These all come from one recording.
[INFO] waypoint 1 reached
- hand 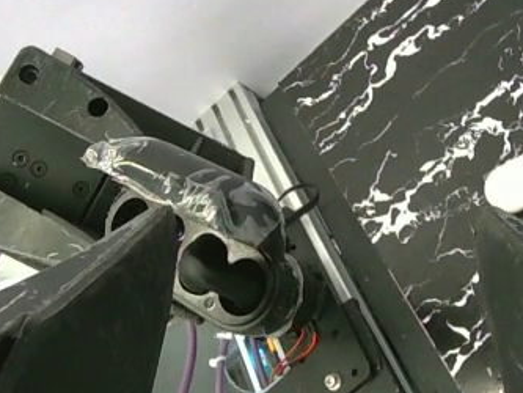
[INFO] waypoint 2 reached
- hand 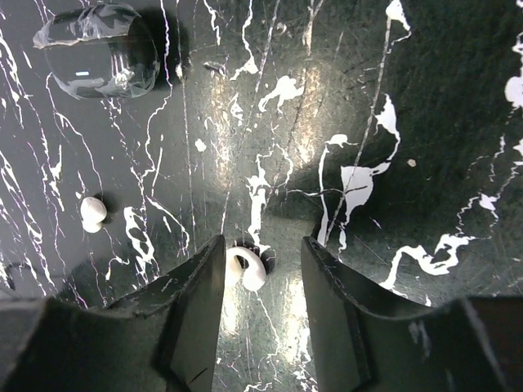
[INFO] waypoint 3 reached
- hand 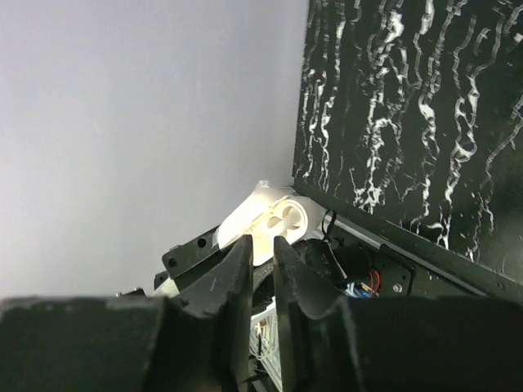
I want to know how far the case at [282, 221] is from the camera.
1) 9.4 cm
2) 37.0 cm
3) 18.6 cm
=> 3
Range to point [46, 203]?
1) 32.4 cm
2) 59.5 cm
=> 2
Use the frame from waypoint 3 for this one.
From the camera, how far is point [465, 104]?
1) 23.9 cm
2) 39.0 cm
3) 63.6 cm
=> 2
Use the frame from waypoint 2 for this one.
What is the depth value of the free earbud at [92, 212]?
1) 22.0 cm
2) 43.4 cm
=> 1
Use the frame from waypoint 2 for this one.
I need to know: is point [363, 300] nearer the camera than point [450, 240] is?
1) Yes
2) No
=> 1
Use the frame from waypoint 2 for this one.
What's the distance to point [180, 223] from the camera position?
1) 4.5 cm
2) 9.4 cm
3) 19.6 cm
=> 3
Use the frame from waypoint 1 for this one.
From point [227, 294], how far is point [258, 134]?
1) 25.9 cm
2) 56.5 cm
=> 2
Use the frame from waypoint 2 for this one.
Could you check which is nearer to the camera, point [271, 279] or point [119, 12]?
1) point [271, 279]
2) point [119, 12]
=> 2
